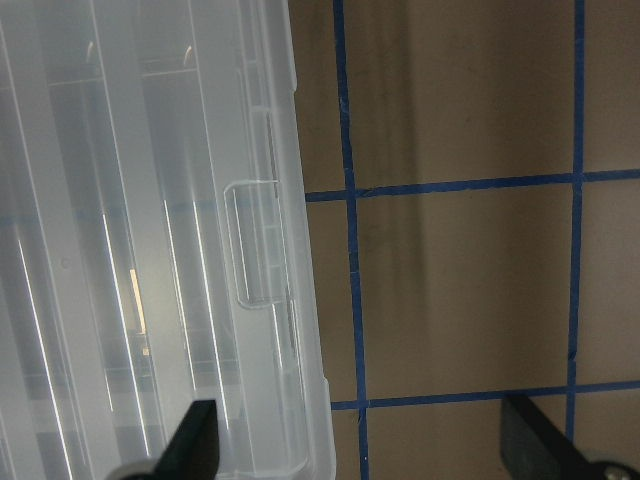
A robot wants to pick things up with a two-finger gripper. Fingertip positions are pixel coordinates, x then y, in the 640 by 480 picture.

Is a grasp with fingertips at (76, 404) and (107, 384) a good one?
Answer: No

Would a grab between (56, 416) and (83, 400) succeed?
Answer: Yes

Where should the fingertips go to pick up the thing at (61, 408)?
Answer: [[49, 411], [80, 391]]

